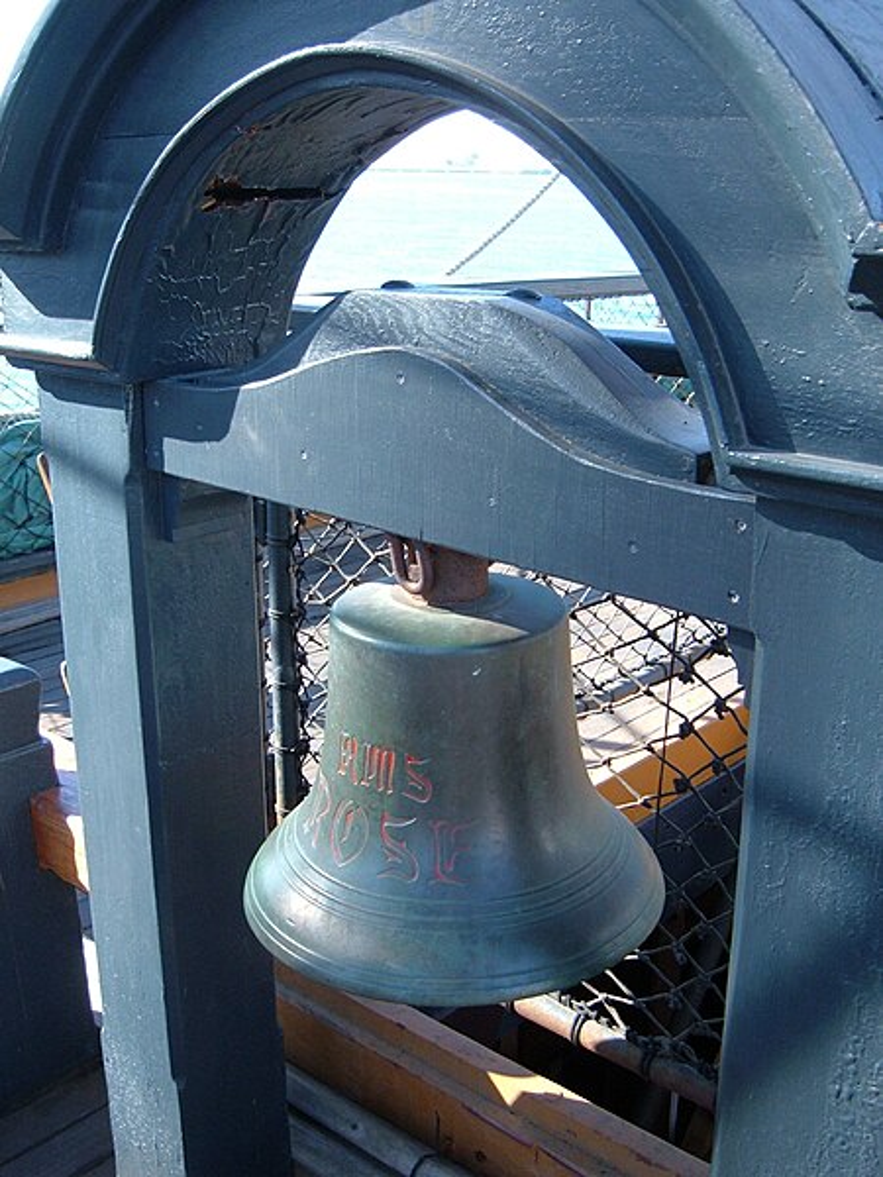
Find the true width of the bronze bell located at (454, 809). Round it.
0.4 m
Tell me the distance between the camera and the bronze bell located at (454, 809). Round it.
1.6 m
